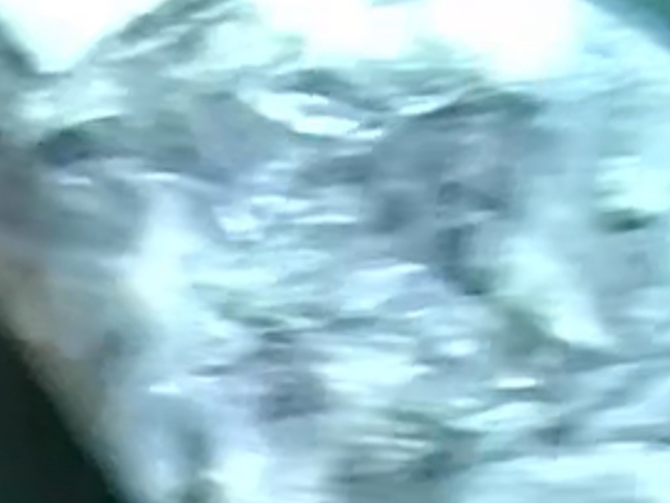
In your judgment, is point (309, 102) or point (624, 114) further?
point (624, 114)

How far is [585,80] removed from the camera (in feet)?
1.451

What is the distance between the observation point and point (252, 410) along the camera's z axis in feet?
1.397

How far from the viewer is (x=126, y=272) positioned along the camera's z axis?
409 mm

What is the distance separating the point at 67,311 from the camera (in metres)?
0.424

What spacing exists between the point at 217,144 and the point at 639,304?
0.120 m

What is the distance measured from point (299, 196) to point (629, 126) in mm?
99

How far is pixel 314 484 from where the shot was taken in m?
0.429

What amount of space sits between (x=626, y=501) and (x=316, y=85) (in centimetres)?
13.0

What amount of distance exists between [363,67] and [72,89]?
82 millimetres

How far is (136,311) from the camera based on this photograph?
402 mm

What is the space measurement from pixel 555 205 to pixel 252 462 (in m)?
0.109

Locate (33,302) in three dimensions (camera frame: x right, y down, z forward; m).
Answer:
(-0.085, 0.014, 0.444)

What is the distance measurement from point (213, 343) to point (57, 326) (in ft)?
0.154

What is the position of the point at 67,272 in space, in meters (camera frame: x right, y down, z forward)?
(-0.072, 0.006, 0.422)

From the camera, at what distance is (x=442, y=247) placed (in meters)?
0.439

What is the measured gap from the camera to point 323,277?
423 millimetres

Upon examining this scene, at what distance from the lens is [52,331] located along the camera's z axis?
1.429 feet

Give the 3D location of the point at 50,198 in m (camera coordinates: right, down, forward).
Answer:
(-0.078, -0.015, 0.432)
